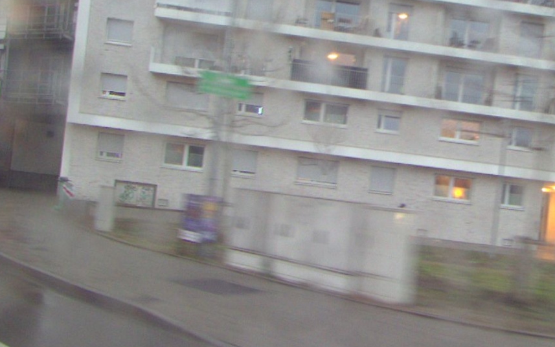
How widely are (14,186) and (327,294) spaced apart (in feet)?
130

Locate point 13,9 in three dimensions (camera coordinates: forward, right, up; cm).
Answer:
(3799, -1383, 839)

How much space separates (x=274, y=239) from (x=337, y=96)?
2410cm

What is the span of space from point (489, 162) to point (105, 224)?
22.6 m

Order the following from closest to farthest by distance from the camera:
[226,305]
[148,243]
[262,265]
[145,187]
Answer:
[226,305]
[262,265]
[148,243]
[145,187]

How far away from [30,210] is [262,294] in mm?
16446

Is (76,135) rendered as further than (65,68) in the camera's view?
No

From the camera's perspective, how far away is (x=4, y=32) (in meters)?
37.8

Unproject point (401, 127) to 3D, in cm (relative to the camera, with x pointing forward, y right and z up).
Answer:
(3406, 674, 243)

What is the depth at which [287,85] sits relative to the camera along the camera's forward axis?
112 feet

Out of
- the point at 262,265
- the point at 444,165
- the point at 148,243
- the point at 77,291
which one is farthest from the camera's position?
the point at 444,165

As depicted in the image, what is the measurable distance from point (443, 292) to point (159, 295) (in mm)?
5250

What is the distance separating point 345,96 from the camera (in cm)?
3379

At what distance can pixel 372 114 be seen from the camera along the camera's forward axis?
34.2 metres

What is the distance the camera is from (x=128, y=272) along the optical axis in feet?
34.0

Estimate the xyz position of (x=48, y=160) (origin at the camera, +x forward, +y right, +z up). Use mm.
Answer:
(46287, -14939, 761)

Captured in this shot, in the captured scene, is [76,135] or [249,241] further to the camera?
[76,135]

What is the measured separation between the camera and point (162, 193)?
35.7 m

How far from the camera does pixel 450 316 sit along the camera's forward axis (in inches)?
322

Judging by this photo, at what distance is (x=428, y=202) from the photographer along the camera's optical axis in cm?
3412

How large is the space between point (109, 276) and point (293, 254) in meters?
2.82

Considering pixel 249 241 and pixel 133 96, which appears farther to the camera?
pixel 133 96

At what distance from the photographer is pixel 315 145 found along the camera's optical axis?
3431cm
